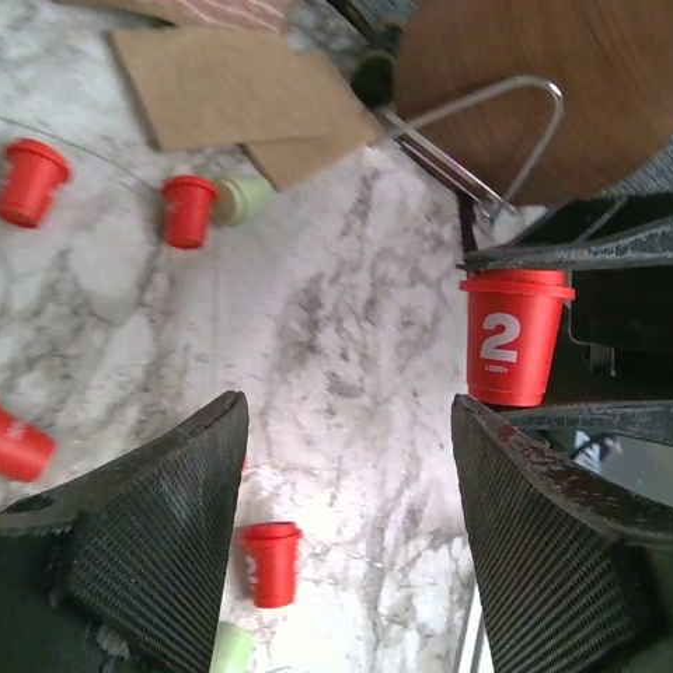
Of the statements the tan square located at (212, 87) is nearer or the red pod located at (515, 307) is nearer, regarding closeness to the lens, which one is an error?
The tan square is nearer
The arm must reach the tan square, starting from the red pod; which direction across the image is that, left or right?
Left
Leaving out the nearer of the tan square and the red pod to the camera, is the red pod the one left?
No
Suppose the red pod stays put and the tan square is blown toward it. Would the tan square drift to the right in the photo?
Yes
